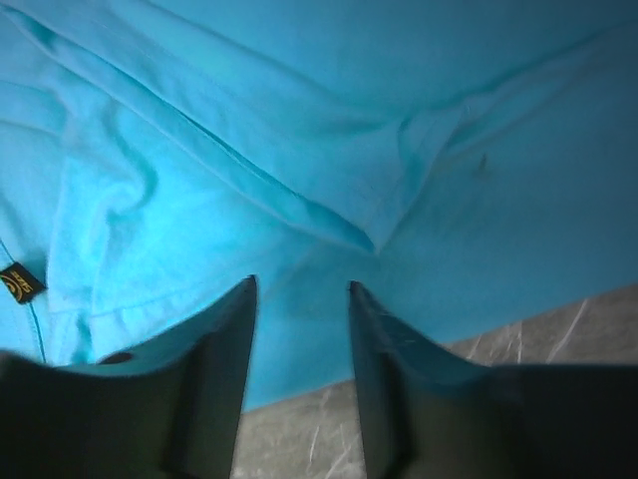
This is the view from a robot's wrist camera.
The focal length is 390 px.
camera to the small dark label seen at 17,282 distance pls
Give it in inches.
The small dark label seen at 17,282 sits about 6.4in away.

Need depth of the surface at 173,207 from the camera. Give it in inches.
6.6in, roughly.

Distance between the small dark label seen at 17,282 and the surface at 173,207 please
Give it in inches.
I'd say 2.9in.

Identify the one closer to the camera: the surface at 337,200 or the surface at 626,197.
The surface at 337,200 is closer.

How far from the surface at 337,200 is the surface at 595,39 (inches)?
Close to 5.9in.

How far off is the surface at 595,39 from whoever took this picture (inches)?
Somewhere near 7.4in.

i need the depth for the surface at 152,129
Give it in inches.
The camera is 6.3in from the surface at 152,129.

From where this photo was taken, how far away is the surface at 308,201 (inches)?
The surface at 308,201 sits about 6.6in away.

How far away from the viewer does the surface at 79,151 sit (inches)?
I'd say 6.4in.

